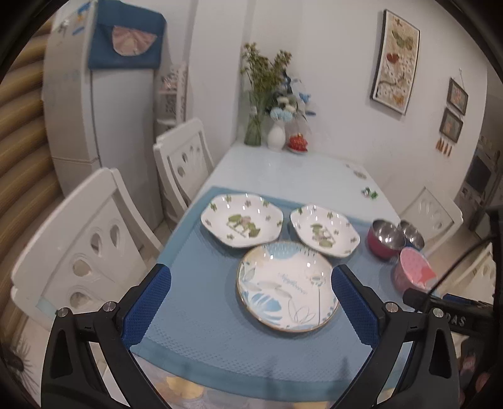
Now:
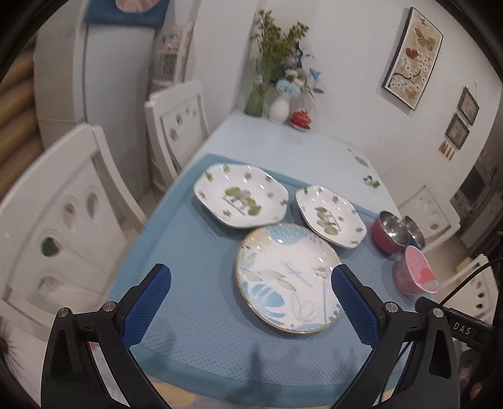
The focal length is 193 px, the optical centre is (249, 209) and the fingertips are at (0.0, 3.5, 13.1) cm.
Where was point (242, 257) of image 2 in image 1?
[242, 271]
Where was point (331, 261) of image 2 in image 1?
[325, 270]
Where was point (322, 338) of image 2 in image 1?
[318, 338]
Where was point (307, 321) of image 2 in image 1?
[302, 322]
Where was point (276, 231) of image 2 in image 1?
[272, 248]
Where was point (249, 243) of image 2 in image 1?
[249, 259]
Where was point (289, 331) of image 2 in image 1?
[285, 329]
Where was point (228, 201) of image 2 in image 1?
[230, 226]
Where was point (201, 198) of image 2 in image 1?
[207, 226]
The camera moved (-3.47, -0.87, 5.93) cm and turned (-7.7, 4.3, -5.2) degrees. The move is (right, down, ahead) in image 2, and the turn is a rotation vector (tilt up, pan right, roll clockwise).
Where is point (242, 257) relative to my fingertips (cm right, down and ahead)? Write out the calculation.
In image 1: (242, 271)
Lens distortion: small
With the camera's turn undone = (242, 271) rotated by (7.7, -4.3, 5.2) degrees = (224, 242)
Parallax in x = 224 - 242 = -18 px
Pixels from centre = 224 - 249 = -25 px
Depth = (focal length * move right - pixels from centre * move ahead) / parallax = (193 * (-3.47) - (-25) * 5.93) / (-18) = (-669.71 - (-148.25)) / (-18) = -521.46 / (-18) = 29.0 cm
Right of the camera = (x - centre x) * depth / focal length = (242 - 249) * 29.0 / 193 = -1.1 cm
Down from the camera = (y - centre y) * depth / focal length = (257 - 209) * 29.0 / 193 = 7.2 cm
Offset = (right, down, depth) - fingertips = (-1.1, 7.2, 29.0) - (0.0, 3.5, 13.1) = (-1.1, 3.7, 15.9) cm
If I closed now, would that point be between the fingertips? no
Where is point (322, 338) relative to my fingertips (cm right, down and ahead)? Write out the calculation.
In image 1: (318, 338)
Lens distortion: too large to triangulate
Depth by eye: about 23.3 cm
Right of the camera: about 11.2 cm
Down from the camera: about 19.8 cm
Offset = (right, down, depth) - fingertips = (11.2, 19.8, 23.3) - (0.0, 3.5, 13.1) = (11.2, 16.3, 10.2) cm
If I closed now, would that point be between the fingertips? no
